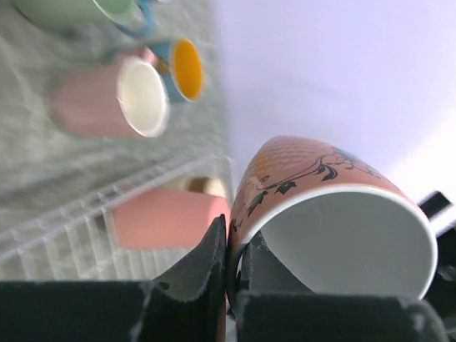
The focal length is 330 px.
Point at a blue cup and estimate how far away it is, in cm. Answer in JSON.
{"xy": [182, 63], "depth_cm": 46.6}
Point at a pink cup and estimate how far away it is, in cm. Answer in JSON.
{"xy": [160, 218], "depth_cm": 39.2}
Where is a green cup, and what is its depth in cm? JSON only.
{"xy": [52, 6], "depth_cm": 31.5}
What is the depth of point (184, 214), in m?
0.384
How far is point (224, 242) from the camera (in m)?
0.115
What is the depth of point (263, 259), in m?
0.097
